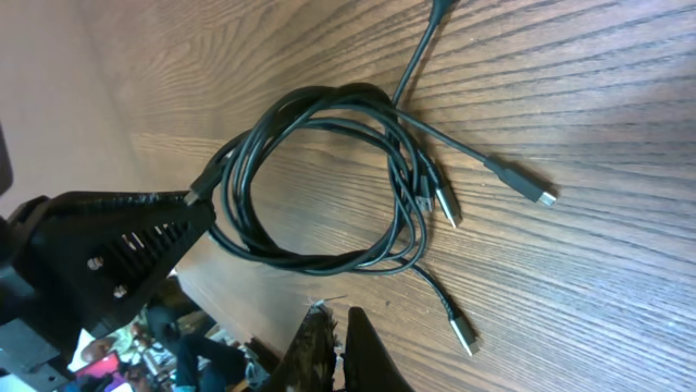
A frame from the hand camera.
closer to camera: point x=182, y=243 or point x=460, y=305?
=> Point x=182, y=243
Given point x=653, y=210 and point x=660, y=22, return the one farther from the camera.
=> Point x=653, y=210
Work out how far point x=531, y=19 is from the camera's viewpoint.
=> Around 167 mm
Estimate the camera's range to point x=408, y=151.
=> Around 227 mm
